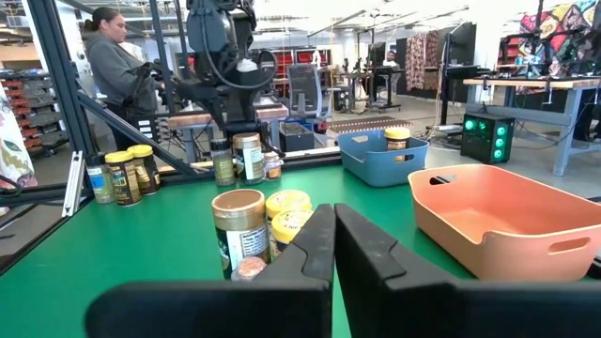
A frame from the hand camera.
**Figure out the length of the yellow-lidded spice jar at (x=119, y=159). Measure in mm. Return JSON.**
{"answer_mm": 117}

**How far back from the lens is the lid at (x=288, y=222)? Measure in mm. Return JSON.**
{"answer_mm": 297}

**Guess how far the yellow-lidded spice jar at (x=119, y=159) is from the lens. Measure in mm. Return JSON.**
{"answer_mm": 637}

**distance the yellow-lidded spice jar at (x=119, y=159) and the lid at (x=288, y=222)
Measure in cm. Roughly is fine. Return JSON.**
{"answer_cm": 51}

